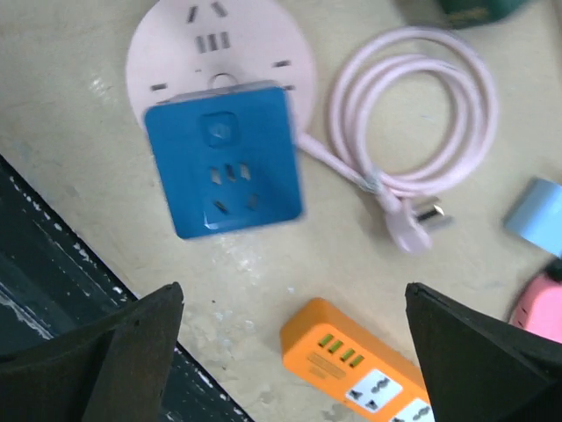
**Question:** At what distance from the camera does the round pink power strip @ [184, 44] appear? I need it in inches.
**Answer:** Maybe 7.7 inches.

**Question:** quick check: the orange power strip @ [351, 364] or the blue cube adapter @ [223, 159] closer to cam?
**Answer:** The nearer one is the blue cube adapter.

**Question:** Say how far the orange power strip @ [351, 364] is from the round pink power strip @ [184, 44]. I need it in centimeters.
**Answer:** 23.6 centimeters

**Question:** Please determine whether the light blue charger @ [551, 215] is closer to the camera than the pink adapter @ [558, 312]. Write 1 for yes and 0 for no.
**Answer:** 1

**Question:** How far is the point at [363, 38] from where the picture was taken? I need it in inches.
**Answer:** It's 8.8 inches away.

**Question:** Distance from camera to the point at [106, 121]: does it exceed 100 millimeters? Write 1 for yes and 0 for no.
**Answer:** 1

